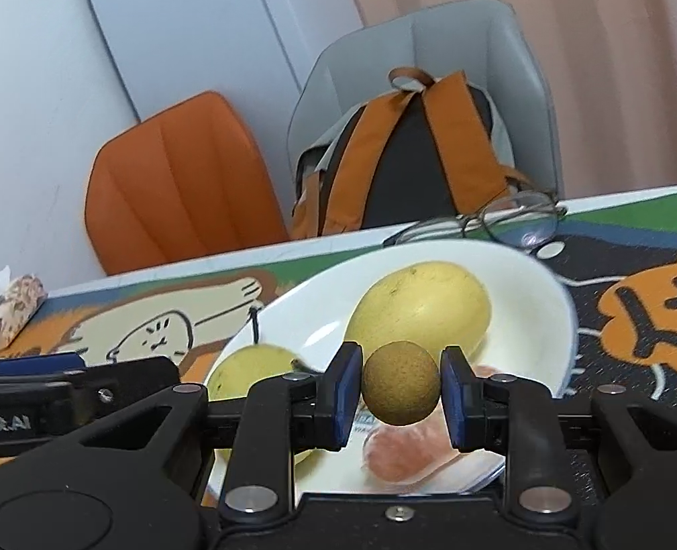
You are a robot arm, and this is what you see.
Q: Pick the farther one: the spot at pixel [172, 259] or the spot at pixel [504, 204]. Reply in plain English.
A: Of the spot at pixel [172, 259] and the spot at pixel [504, 204], the one with the larger depth is the spot at pixel [172, 259].
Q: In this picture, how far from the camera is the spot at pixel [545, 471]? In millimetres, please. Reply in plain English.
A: The camera's distance to the spot at pixel [545, 471] comes out to 64 millimeters.
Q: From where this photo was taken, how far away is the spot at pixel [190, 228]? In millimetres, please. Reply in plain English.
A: Seen from the camera, the spot at pixel [190, 228] lies at a depth of 1158 millimeters.
